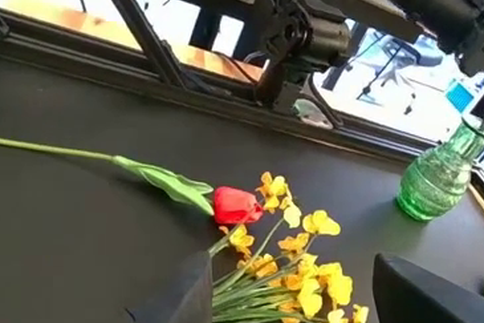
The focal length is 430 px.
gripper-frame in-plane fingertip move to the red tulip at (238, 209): 0.033 m to the left / 0.088 m down.
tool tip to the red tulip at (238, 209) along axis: 0.253 m.
